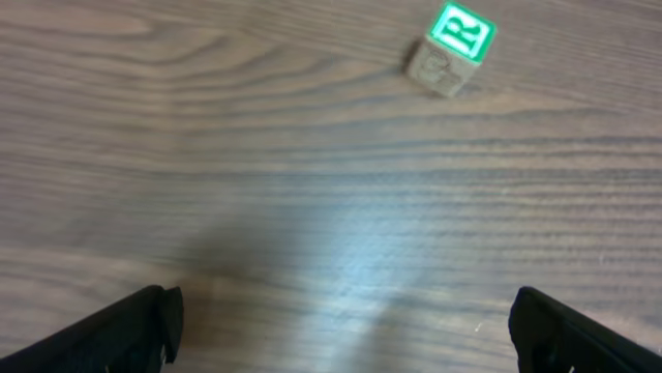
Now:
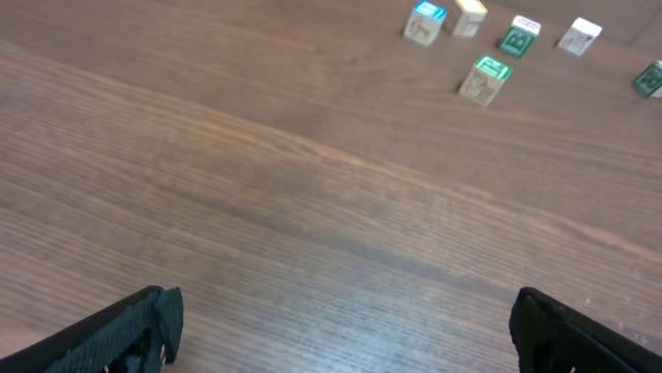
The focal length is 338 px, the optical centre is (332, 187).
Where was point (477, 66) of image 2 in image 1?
[432, 37]
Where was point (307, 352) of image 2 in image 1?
out of view
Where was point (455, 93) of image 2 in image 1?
[402, 76]
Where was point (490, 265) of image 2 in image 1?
out of view
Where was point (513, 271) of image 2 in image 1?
out of view
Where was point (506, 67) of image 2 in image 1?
[485, 29]
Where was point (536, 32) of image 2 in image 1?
out of view
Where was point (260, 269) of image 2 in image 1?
out of view
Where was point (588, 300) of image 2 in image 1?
out of view
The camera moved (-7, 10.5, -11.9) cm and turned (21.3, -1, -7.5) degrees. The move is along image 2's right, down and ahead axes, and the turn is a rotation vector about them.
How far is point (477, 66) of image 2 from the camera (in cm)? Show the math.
In image 1: (432, 37)
Lens distortion: small
Corrected for the turn = (432, 37) rotated by (-21.3, 1, 7.5) degrees = (440, 184)
Parallax in y = 184 - 66 = 118 px
Pixels from centre = 184 - 187 = -3 px
Depth = (focal length * move down - pixels from centre * move ahead) / parallax = (338 * 10.5 - (-3) * (-11.9)) / 118 = (3549 - 35.7) / 118 = 3513.3 / 118 = 29.8 cm
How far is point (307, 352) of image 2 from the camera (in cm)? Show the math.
In image 1: out of view, so can't triangulate
Depth ≈ 15.9 cm
